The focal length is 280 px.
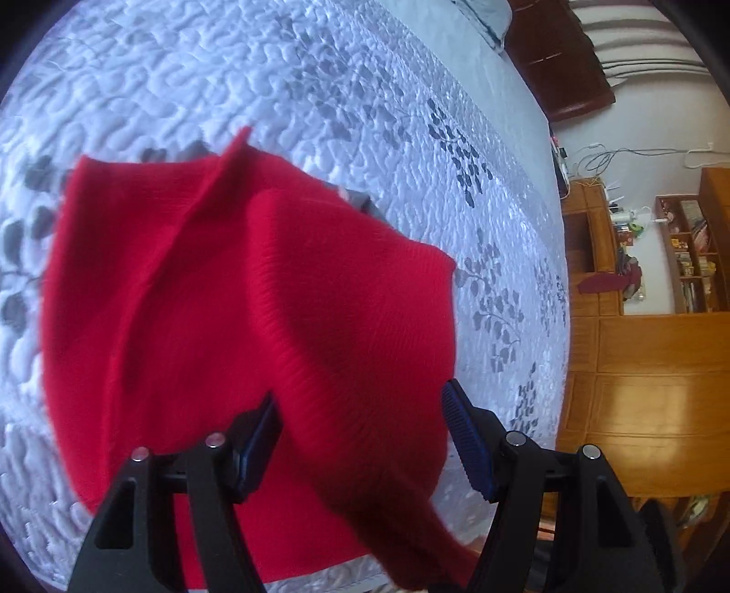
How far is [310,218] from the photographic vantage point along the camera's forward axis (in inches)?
5.62

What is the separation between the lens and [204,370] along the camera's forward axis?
0.11m

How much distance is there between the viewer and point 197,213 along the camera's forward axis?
111mm

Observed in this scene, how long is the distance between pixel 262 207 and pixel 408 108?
280 millimetres

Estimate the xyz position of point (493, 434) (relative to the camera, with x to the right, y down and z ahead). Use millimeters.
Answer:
(42, 40, 78)

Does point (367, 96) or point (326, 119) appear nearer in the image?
point (326, 119)

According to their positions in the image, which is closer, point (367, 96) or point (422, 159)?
point (367, 96)

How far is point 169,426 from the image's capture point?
9.4 centimetres

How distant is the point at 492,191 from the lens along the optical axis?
1.400ft

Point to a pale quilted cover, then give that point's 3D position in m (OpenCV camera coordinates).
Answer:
(319, 92), at (-0.040, -0.192, 0.191)

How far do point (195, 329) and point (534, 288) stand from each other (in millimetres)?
572

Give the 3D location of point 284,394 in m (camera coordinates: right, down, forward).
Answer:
(-0.030, 0.032, 0.100)

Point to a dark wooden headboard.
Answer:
(557, 59)

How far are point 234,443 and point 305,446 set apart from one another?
3.2cm

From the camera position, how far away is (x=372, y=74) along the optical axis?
0.24 m

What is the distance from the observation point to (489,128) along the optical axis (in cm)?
46.5

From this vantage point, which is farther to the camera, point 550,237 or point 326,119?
point 550,237

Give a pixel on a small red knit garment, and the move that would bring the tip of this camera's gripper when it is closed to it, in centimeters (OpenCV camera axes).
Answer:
[237,329], offset (-6.1, -2.6, -0.6)

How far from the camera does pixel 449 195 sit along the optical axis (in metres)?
0.33

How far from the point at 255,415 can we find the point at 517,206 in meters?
0.60
